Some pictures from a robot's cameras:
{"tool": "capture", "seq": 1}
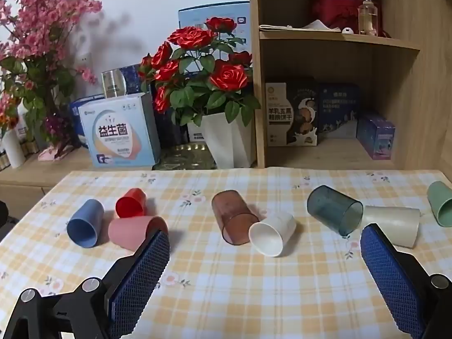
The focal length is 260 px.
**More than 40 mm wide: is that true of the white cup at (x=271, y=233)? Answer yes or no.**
Yes.

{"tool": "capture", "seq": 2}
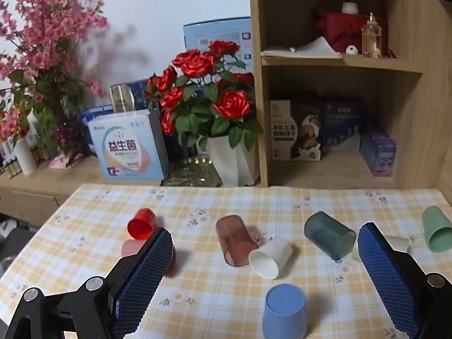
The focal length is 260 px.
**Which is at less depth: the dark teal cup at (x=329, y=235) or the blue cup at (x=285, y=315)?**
The blue cup.

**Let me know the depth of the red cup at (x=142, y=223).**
544 mm.

